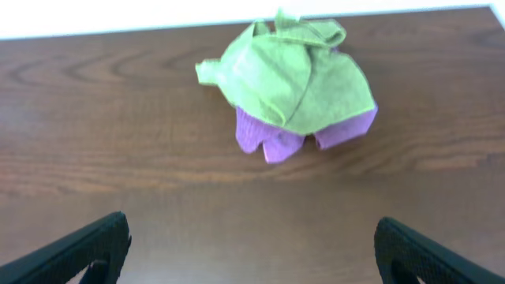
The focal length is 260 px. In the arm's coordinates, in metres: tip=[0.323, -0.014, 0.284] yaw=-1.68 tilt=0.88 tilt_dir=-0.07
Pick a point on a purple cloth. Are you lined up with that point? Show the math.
Purple cloth: at (282, 142)
Spot straight below the gripper: (260, 256)
Error right in the image ~ 0.035 m
Error up in the image ~ 0.156 m
Image right, in the arm's axes = (cos(yaw), sin(yaw)) = (cos(-1.68), sin(-1.68)) = (-0.109, -0.994)
Image up, in the arm's axes = (-sin(yaw), cos(yaw)) = (0.994, -0.109)
Move = error right * image right + error up * image up = 0.035 * (-0.109, -0.994) + 0.156 * (0.994, -0.109) = (0.151, -0.052) m
New position = tip + move = (0.323, -0.014) + (0.151, -0.052) = (0.474, -0.066) m
Distance to move = sqrt(0.151**2 + (-0.052)**2) = 0.160 m
Lined up (within 0.02 m)? 0.160 >= 0.02, so no
